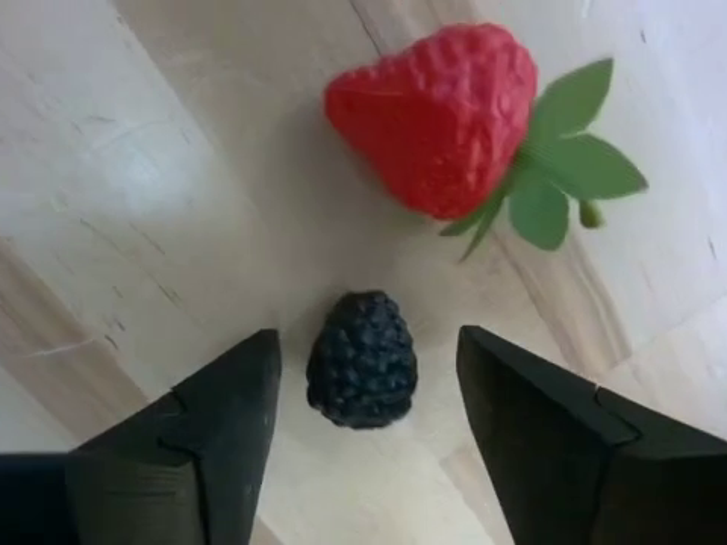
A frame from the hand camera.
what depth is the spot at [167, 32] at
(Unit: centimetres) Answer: About 8.8 cm from the camera.
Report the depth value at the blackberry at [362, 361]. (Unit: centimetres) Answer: Depth: 9.9 cm.
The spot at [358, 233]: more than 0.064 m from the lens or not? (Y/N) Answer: Y.
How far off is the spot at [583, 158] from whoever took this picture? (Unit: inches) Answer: That's 3.2 in.
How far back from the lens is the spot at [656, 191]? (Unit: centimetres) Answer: Looks like 11.8 cm.
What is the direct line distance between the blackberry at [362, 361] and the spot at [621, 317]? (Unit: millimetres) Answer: It's about 69 mm.
